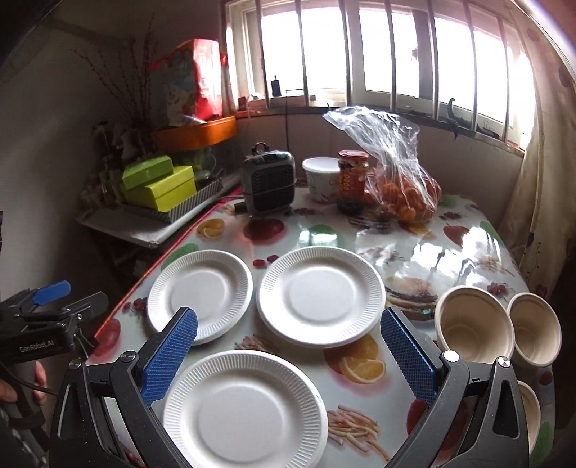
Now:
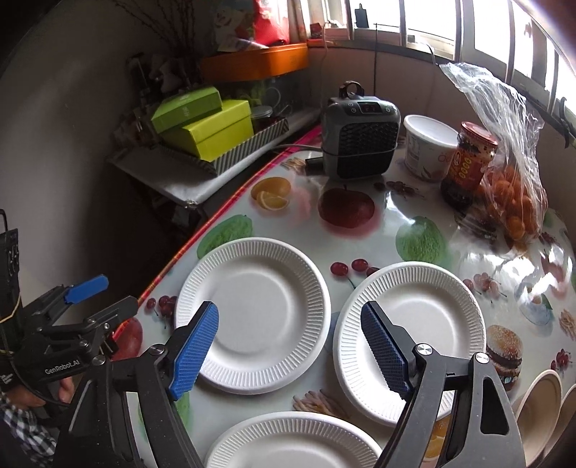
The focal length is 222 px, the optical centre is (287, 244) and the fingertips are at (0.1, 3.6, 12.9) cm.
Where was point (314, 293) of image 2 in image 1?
[242, 277]
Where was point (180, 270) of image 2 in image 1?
[148, 281]
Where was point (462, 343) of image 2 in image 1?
[362, 292]
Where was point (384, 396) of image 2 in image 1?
[302, 329]
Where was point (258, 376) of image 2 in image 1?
[205, 331]
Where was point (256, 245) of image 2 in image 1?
[203, 254]
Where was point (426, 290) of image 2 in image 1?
[323, 262]
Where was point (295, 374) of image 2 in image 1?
[232, 322]
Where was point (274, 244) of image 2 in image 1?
[215, 252]
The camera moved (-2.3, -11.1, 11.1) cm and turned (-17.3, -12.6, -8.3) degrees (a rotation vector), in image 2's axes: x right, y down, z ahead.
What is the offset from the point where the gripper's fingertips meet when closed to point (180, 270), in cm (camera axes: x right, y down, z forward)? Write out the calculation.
Same point in image 1: (148, 281)
Lens distortion: large, but it mostly cancels out here
With the camera's turn undone = (148, 281) rotated by (17.3, 12.6, 8.3) degrees = (209, 198)
Parallax in y = 198 - 270 = -72 px
Pixels from centre = 198 - 244 = -46 px
Depth = (focal length * move down - pixels from centre * move ahead) / parallax = (222 * (-11.1) - (-46) * 11.1) / (-72) = (-2464.2 - (-510.6)) / (-72) = -1953.6 / (-72) = 27.1 cm
Right of the camera: about -14.3 cm
Down from the camera: about 3.4 cm
From the fingertips = (right, down, depth) - fingertips = (-14.3, 3.4, 27.1) - (0.1, 3.6, 12.9) = (-14.4, -0.2, 14.2) cm
Would closing now pinch that exact spot? no
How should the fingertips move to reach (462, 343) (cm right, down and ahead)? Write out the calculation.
Same point in image 1: (362, 292)
Lens distortion: too large to triangulate
Estimated depth: about 16.5 cm
Right of the camera: about 18.8 cm
Down from the camera: about 10.6 cm
From the fingertips = (right, down, depth) - fingertips = (18.8, 10.6, 16.5) - (0.1, 3.6, 12.9) = (18.7, 7.0, 3.6) cm
Would closing now pinch that exact spot? no
